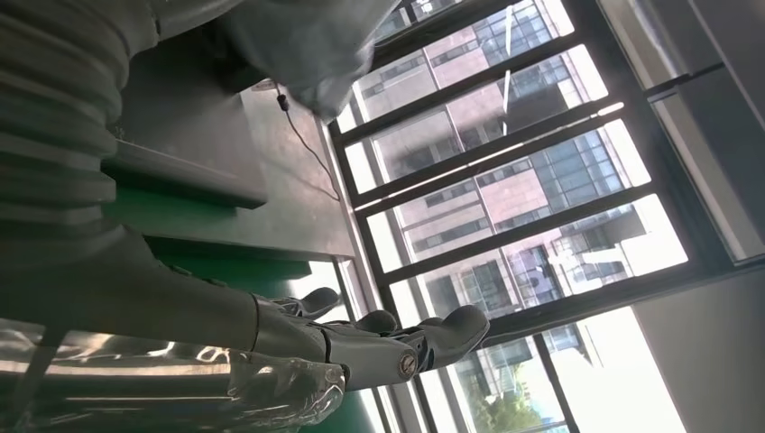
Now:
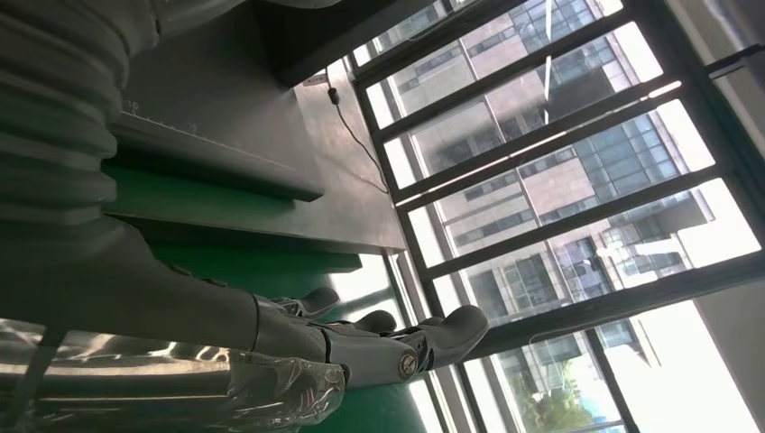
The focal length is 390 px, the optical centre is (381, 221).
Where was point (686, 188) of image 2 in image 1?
[627, 202]
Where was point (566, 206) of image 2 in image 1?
[522, 214]
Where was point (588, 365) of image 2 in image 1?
[538, 368]
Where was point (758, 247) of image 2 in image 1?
[686, 258]
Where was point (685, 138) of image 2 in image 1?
[627, 155]
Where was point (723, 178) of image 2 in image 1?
[658, 194]
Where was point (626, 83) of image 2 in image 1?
[578, 100]
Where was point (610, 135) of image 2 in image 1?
[563, 149]
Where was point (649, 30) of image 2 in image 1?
[597, 53]
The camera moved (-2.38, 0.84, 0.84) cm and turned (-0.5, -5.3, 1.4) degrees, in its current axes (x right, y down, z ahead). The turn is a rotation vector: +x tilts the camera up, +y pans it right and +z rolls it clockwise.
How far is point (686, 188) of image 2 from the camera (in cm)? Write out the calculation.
Match in image 1: (627, 202)
Lens distortion: small
Without the rotation = (627, 202) rotated by (0.5, 5.3, -1.4) degrees = (680, 190)
Parallax in x = 680 − 686 = -6 px, too small to triangulate
Depth ≈ 232.5 cm
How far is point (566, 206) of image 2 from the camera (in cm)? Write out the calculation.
Match in image 1: (522, 214)
Lens distortion: small
Without the rotation = (522, 214) rotated by (0.5, 5.3, -1.4) degrees = (564, 206)
Parallax in x = 564 − 566 = -2 px, too small to triangulate
Depth ≈ 265.6 cm
